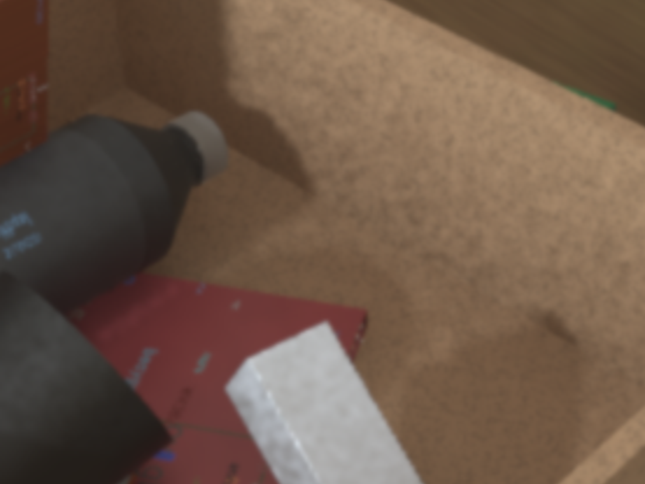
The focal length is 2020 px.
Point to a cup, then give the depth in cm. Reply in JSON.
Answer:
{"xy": [12, 426], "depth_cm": 69.6}

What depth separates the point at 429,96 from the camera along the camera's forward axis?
805 millimetres

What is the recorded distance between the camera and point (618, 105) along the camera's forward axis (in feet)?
3.107

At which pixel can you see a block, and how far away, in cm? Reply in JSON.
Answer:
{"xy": [348, 478], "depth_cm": 70.4}

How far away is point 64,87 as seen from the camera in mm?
940

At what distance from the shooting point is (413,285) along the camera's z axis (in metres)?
0.854

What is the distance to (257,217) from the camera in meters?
0.893

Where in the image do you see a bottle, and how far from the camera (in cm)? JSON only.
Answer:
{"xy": [33, 229], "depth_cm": 78.0}

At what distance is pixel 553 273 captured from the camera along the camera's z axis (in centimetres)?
80.7
